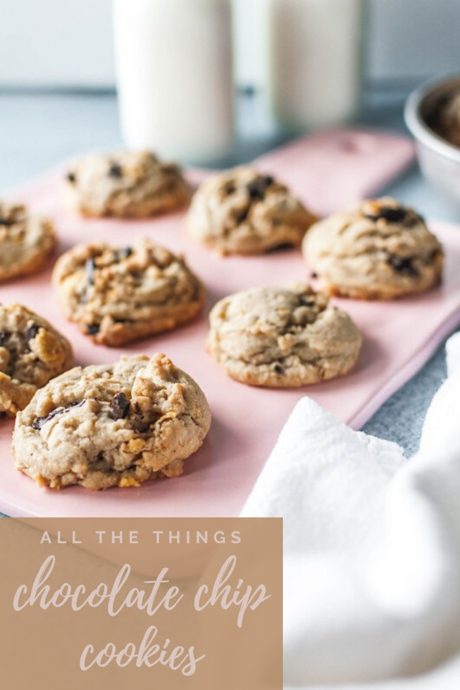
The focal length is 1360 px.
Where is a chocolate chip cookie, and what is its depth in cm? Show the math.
Location: (112, 425)
Edges: (13, 447), (206, 403)
Apparent span = sqrt((206 - 13)^2 + (447 - 403)^2) = 198 px
Physical span ≈ 6.2 cm
Distance = focal length * physical span / apparent span = 1360 * 6.2 / 198 = 42.6 cm
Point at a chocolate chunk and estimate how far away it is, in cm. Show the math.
Location: (54, 414)
Edges: (31, 426), (83, 400)
Apparent span = sqrt((83 - 31)^2 + (426 - 400)^2) = 58 px
Physical span ≈ 1.8 cm
Distance = focal length * physical span / apparent span = 1360 * 1.8 / 58 = 42.2 cm
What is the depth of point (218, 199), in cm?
56.6
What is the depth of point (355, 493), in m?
0.392
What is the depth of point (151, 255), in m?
0.524
